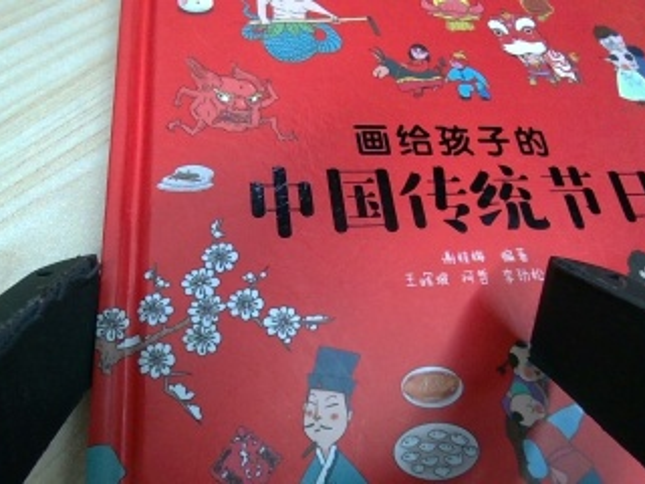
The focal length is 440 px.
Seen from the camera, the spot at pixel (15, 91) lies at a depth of 4 in.
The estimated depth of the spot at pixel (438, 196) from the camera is 4 in.
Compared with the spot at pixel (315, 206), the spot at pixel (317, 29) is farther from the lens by 1 in.
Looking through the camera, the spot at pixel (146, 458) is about 3 in away.
